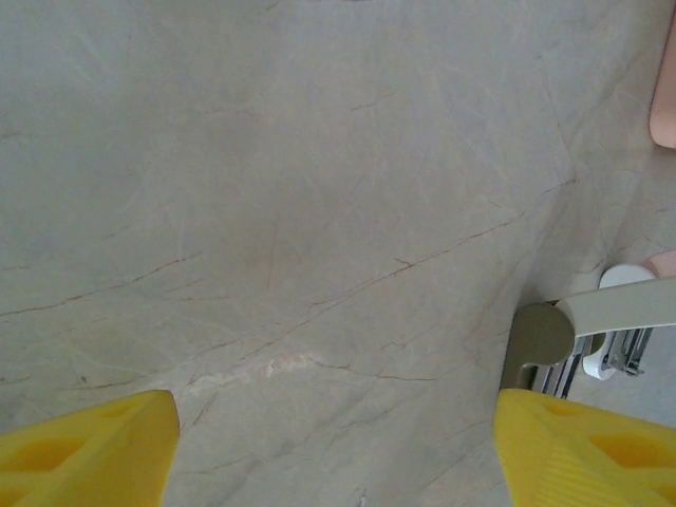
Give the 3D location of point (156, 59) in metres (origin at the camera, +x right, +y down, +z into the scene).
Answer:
(-0.038, -0.042, 0.088)

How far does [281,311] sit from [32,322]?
0.191 ft

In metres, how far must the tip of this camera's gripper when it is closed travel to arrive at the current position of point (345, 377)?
0.044

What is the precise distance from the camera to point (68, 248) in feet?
0.286

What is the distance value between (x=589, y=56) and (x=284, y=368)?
171 mm

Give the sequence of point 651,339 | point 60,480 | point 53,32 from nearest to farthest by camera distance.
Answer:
point 60,480, point 53,32, point 651,339

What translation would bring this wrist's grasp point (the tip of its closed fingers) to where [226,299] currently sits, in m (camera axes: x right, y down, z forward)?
(-0.028, -0.024, 0.016)

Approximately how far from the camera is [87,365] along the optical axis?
9.4 cm

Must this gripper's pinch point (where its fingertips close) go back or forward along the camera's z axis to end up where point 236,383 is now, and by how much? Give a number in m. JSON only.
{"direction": "forward", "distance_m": 0.022}

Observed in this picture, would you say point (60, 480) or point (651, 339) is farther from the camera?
point (651, 339)

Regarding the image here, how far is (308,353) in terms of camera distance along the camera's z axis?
0.126 m

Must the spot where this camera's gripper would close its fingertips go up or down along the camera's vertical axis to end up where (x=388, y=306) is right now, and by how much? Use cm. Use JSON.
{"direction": "up", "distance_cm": 1.8}

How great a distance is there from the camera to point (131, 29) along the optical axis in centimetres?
8.4

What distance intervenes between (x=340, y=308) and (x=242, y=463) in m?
0.054

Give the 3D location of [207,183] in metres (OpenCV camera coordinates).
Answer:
(-0.030, -0.017, 0.099)

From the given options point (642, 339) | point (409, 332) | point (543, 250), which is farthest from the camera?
point (642, 339)

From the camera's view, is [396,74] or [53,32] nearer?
[53,32]

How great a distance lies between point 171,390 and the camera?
10.6cm

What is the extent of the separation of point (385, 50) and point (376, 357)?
9.6 centimetres

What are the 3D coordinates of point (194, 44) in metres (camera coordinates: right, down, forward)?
(-0.030, -0.047, 0.091)

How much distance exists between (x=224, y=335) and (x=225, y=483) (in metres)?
0.047

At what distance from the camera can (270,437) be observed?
126mm

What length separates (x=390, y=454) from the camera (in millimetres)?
156

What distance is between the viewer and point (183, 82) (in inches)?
3.61

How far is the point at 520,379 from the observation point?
0.581ft

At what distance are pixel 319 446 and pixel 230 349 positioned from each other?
0.051 meters

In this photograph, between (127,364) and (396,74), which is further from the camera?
(396,74)
